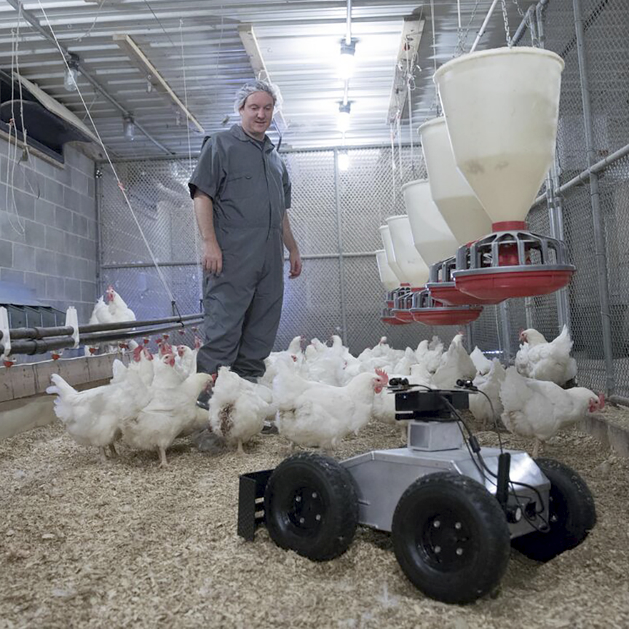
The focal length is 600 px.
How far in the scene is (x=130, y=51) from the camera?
17.4ft

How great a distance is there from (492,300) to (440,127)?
0.77 metres

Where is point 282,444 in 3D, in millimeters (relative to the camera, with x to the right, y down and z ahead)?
(-174, 716, 3281)

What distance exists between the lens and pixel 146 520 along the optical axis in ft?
6.61

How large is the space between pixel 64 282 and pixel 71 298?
0.23 meters

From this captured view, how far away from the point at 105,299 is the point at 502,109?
19.8ft

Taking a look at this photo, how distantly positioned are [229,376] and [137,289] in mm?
4803

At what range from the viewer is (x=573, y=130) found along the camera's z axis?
396 cm

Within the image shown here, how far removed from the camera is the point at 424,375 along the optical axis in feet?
12.6

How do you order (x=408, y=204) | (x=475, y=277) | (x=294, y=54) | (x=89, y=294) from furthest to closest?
(x=89, y=294)
(x=294, y=54)
(x=408, y=204)
(x=475, y=277)

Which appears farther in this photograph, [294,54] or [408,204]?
[294,54]

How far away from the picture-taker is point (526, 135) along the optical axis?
5.98 feet

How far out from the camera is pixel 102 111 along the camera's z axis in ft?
22.5

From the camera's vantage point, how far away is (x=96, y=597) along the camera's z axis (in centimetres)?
145

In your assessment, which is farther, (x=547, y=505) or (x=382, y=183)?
(x=382, y=183)

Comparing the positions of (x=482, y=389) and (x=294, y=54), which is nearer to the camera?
(x=482, y=389)

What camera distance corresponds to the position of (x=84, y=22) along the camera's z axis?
5.04m

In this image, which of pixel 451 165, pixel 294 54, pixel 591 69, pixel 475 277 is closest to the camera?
pixel 475 277

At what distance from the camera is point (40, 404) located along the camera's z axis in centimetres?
393

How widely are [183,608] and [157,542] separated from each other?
1.51 ft

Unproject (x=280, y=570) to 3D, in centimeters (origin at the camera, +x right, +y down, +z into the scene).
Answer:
(-9, 67, 156)

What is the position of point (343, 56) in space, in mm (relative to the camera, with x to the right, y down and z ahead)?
(256, -2245, 5180)

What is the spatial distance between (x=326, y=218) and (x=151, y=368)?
175 inches
